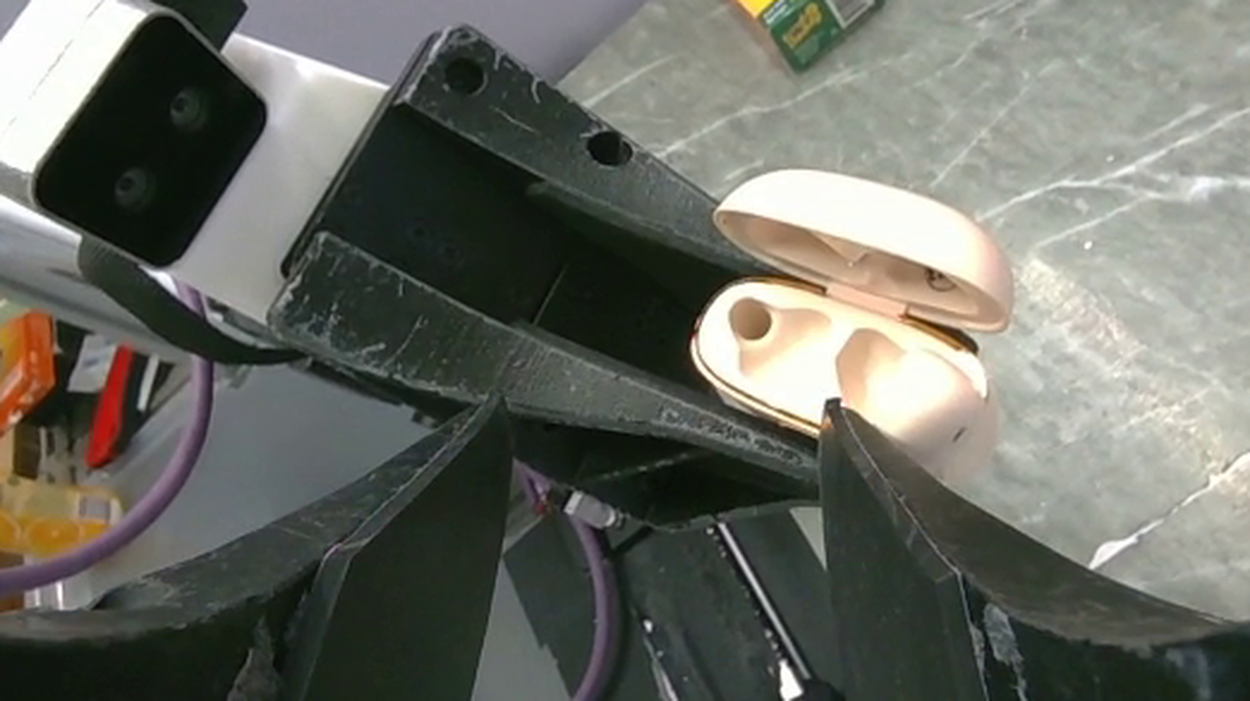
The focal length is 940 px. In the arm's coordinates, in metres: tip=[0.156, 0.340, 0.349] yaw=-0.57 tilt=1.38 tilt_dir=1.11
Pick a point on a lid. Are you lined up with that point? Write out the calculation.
Lid: pixel (839, 230)
Going straight down, the gripper lands at: (737, 466)
Gap right in the picture ~ 0.031 m
Gap up in the picture ~ 0.027 m
Picture right, in the arm's axes = (cos(yaw), sin(yaw)) = (cos(-0.57), sin(-0.57)) = (0.842, -0.540)
Picture up, in the arm's axes = (-sin(yaw), cos(yaw)) = (0.540, 0.842)
Move = gap right * picture right + gap up * picture up = 0.031 * (0.842, -0.540) + 0.027 * (0.540, 0.842) = (0.041, 0.006) m
New position = tip + move = (0.156, 0.340) + (0.041, 0.006) = (0.197, 0.346) m
Length of the move = sqrt(0.041**2 + 0.006**2) = 0.041 m
Lined up (within 0.02 m)? 0.041 >= 0.02, so no
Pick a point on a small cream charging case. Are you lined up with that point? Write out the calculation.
Small cream charging case: pixel (899, 271)
Going straight down, the gripper lands at: (737, 466)
Gap right in the picture ~ 0.037 m
Gap up in the picture ~ 0.025 m
Picture right, in the arm's axes = (cos(yaw), sin(yaw)) = (cos(-0.57), sin(-0.57)) = (0.842, -0.540)
Picture up, in the arm's axes = (-sin(yaw), cos(yaw)) = (0.540, 0.842)
Move = gap right * picture right + gap up * picture up = 0.037 * (0.842, -0.540) + 0.025 * (0.540, 0.842) = (0.045, 0.001) m
New position = tip + move = (0.156, 0.340) + (0.045, 0.001) = (0.201, 0.341) m
Length of the move = sqrt(0.045**2 + 0.001**2) = 0.045 m
Lined up (within 0.02 m)? 0.045 >= 0.02, so no
